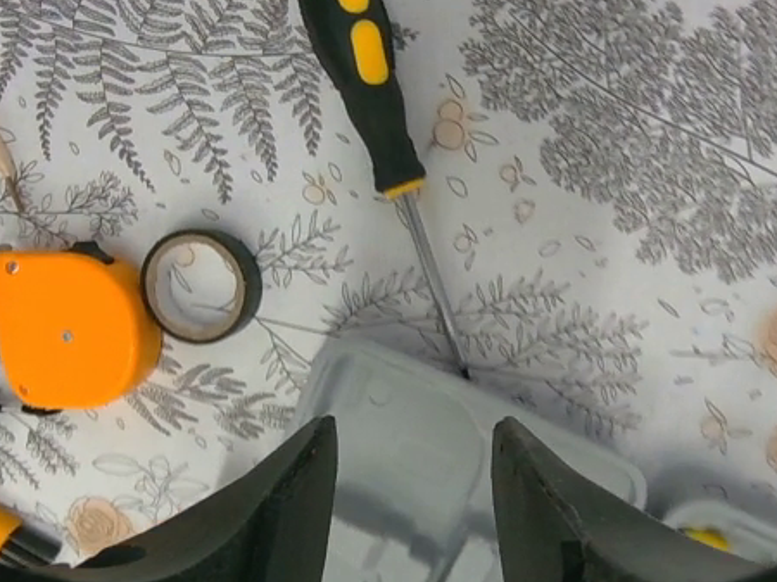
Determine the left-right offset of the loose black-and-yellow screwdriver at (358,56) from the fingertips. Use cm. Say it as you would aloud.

Two centimetres to the left.

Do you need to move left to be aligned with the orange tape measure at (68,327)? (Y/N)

Y.

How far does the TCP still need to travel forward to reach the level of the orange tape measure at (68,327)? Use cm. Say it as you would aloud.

Eight centimetres.

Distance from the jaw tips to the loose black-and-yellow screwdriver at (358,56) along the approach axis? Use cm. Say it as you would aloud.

Twelve centimetres.

